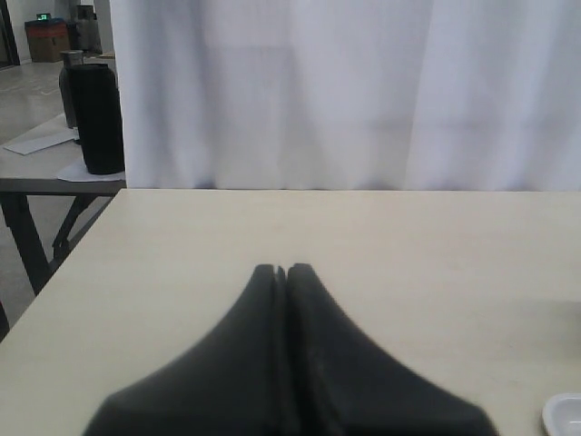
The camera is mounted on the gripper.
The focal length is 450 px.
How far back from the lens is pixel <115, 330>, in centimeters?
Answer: I'd estimate 41.9 cm.
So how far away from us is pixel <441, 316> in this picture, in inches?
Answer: 17.3 in, roughly.
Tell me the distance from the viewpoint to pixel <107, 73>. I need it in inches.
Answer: Roughly 28.8 in from the viewpoint.
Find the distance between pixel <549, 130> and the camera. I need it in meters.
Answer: Close to 0.670 m.
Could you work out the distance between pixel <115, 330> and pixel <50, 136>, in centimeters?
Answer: I'd say 68.1 cm.
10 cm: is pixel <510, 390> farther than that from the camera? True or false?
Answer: True.
